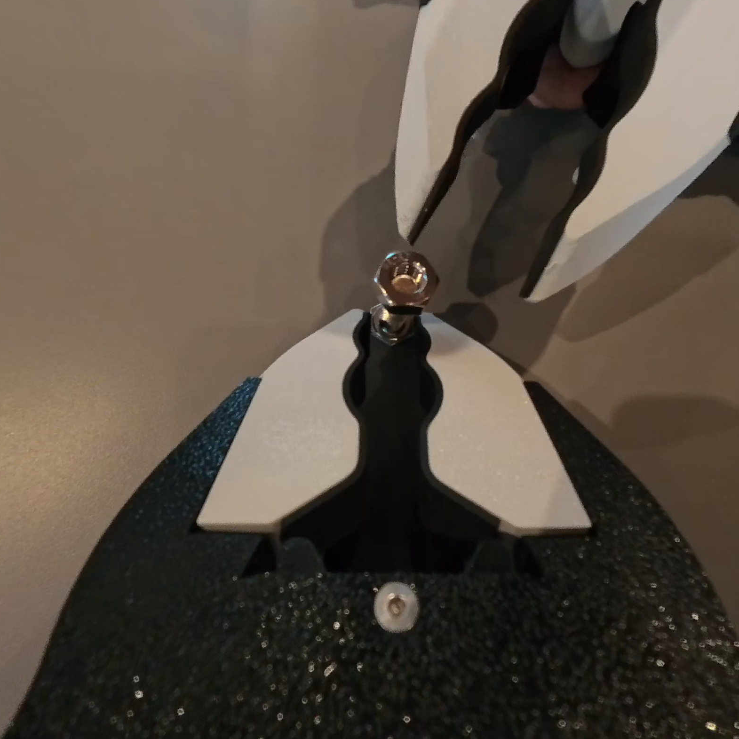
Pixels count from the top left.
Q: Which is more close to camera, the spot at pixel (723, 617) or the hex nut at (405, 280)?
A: the spot at pixel (723, 617)
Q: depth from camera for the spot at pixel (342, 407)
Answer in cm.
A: 9 cm
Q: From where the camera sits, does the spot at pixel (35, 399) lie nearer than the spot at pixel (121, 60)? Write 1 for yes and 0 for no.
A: 1
